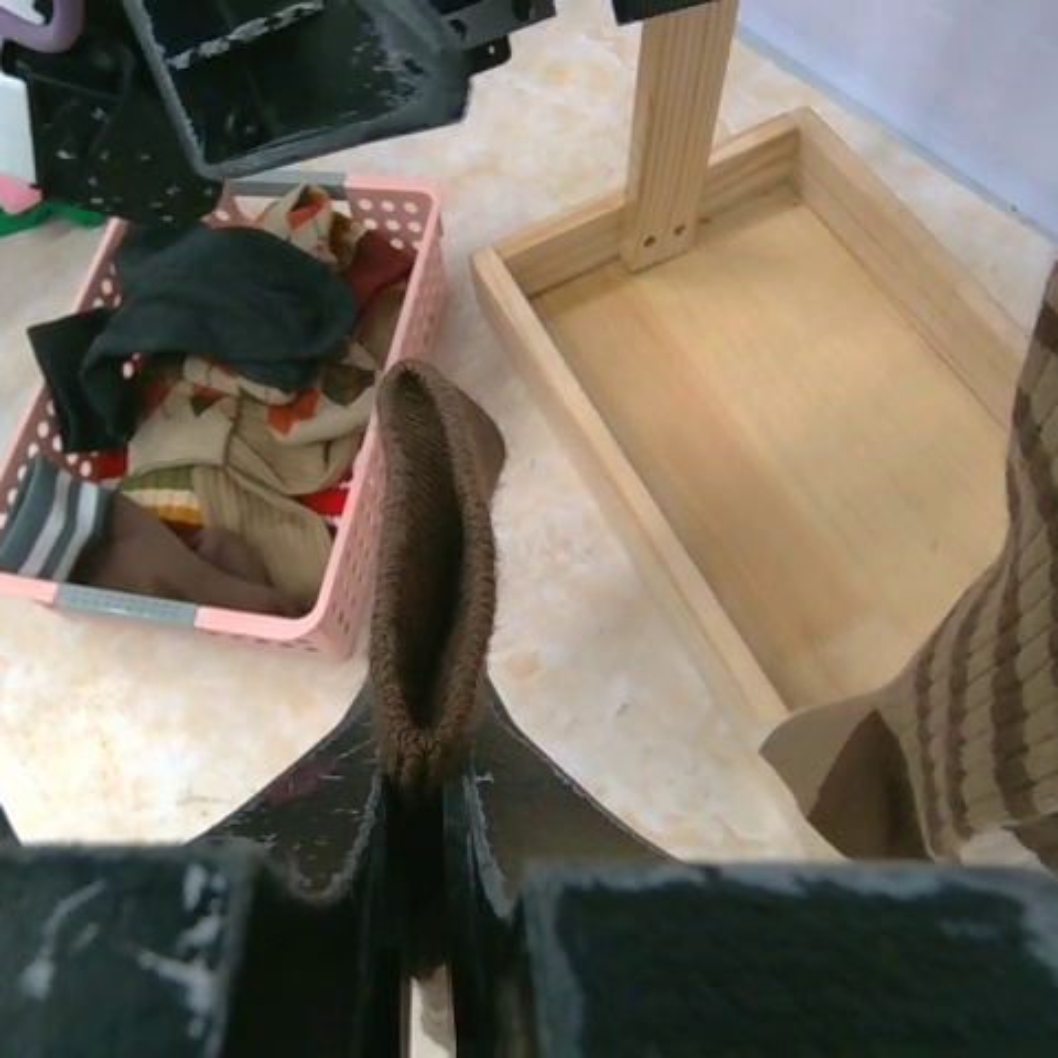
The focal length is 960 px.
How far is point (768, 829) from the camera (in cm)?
46.9
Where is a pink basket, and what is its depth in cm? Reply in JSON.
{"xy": [391, 203], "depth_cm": 58.5}
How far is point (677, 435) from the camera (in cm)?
56.5
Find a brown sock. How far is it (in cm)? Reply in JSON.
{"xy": [441, 441], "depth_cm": 12.3}
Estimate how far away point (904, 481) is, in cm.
53.2
